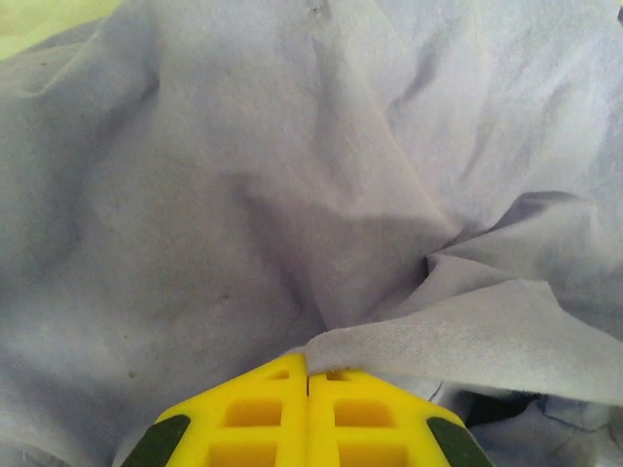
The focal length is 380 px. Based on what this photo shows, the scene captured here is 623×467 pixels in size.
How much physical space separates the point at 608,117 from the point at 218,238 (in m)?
0.22

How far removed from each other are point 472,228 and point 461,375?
0.11 metres

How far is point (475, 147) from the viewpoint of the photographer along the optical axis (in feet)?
0.60

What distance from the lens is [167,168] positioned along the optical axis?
130 millimetres

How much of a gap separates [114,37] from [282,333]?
121 mm

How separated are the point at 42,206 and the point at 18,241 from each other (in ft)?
0.04

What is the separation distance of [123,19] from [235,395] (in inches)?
4.73

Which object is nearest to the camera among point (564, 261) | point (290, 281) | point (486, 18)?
point (290, 281)

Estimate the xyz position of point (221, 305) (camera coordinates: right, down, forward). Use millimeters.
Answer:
(-32, 26, 148)

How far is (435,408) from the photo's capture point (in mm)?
67

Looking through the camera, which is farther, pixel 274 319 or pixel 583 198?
pixel 583 198

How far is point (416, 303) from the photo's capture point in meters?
0.14

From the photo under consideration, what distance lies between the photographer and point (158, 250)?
13.7 cm

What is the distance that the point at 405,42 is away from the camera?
154mm

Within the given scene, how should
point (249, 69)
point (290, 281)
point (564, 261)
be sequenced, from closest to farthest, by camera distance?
point (249, 69), point (290, 281), point (564, 261)

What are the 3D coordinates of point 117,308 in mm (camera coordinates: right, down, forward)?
(-68, 26, 138)

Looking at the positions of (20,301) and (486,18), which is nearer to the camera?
(20,301)

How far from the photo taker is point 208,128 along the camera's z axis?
0.420 feet

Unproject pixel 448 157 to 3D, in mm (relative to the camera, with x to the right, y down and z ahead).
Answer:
(66, -37, 176)

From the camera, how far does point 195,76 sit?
12.3 cm

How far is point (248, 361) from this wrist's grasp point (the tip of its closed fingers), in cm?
6.6

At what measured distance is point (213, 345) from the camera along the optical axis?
0.15 m

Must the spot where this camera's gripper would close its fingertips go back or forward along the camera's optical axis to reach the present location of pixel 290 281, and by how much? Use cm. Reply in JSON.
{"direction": "forward", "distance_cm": 5.8}

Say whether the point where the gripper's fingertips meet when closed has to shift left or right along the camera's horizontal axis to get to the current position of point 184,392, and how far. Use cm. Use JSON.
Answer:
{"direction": "left", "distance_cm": 4.6}

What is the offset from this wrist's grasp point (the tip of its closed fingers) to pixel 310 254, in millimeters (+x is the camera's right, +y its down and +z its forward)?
(1, -28, 51)

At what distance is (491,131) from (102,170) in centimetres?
17.1

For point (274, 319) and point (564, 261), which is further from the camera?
point (564, 261)
